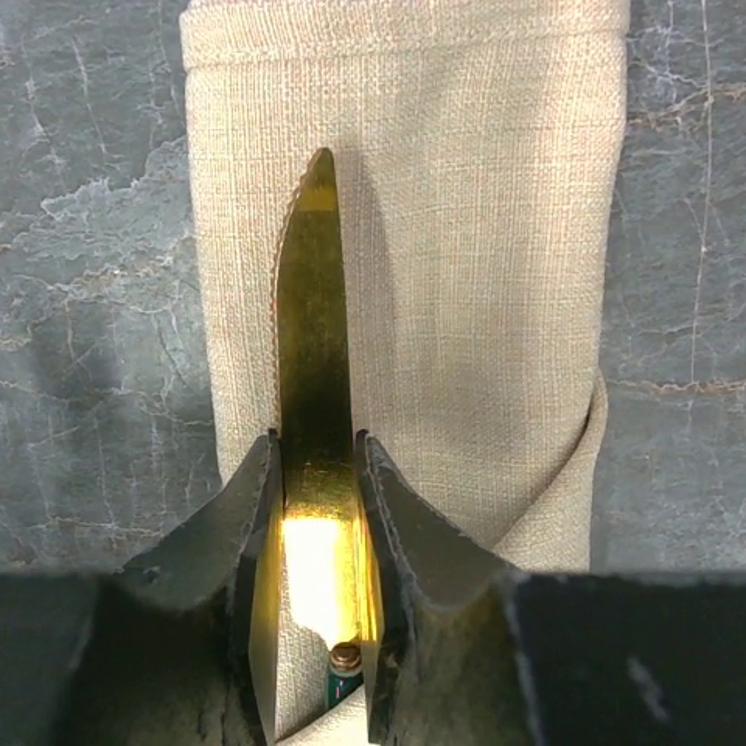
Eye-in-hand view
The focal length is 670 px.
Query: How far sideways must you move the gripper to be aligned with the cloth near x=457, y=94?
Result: 2.6 centimeters to the right.
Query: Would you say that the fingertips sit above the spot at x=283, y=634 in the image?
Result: Yes.
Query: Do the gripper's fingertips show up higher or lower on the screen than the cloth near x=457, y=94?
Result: Lower.
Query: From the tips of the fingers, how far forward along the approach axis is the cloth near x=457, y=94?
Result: 4.2 centimeters.
